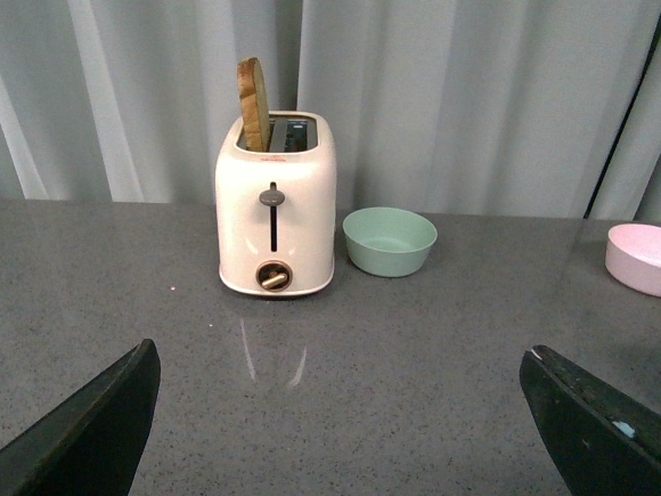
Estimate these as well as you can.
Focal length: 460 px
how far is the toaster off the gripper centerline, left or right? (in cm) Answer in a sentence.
I'd say 2.8 centimeters left.

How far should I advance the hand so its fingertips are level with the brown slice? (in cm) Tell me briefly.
Roughly 42.7 centimeters.

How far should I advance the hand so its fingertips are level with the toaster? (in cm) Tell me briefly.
Looks like 33.0 centimeters.

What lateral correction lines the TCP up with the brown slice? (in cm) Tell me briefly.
From here, 5.4 centimeters left.

